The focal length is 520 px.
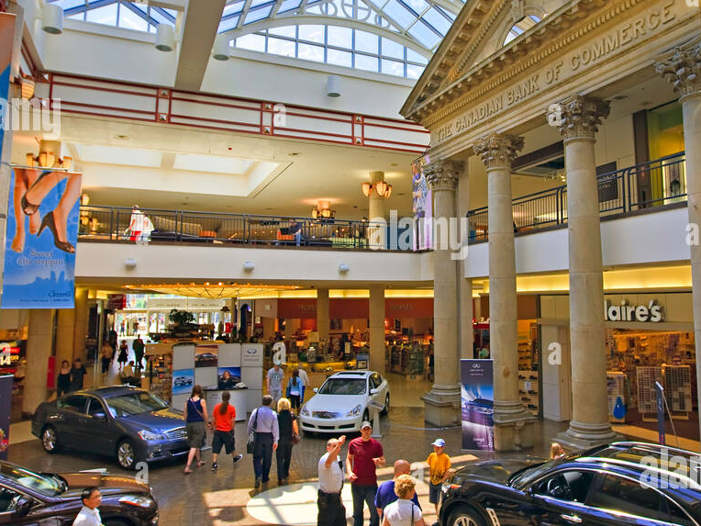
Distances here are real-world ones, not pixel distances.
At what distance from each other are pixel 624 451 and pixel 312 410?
856 centimetres

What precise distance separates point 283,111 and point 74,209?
8.69m

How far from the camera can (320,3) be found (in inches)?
835

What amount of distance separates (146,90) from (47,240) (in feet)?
25.8

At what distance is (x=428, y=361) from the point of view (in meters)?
23.6

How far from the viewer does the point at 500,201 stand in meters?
13.2

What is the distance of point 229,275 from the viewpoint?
684 inches

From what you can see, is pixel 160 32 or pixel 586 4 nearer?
pixel 586 4

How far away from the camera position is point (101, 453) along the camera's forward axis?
11.4 metres

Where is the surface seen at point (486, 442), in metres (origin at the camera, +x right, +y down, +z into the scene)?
(3.08, 4.00, 11.11)

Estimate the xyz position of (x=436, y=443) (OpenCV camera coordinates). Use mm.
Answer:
(1253, 2575, 7181)

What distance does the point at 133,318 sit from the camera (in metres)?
43.0

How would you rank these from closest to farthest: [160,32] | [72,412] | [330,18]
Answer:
[72,412]
[160,32]
[330,18]

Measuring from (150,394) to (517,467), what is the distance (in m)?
8.91

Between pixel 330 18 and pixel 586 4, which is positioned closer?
pixel 586 4

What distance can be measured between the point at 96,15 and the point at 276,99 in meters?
6.15

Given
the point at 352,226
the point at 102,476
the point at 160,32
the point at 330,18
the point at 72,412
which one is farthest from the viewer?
the point at 352,226

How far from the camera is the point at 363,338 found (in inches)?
1178

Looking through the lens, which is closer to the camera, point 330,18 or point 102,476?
point 102,476

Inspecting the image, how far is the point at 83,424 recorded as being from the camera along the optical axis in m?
11.7

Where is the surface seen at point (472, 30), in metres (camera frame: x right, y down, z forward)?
(3.33, -6.20, 13.73)

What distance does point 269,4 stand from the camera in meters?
19.4

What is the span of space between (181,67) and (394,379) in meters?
15.0
